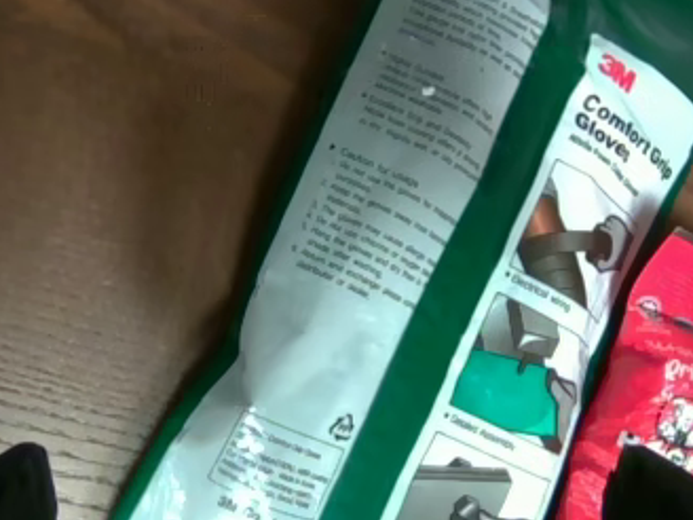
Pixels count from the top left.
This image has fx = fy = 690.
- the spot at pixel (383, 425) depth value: 7.7 inches
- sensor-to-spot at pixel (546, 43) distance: 8.4 inches
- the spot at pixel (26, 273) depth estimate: 8.0 inches
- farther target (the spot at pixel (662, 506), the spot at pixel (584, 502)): The spot at pixel (584, 502)
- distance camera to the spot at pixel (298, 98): 8.8 inches
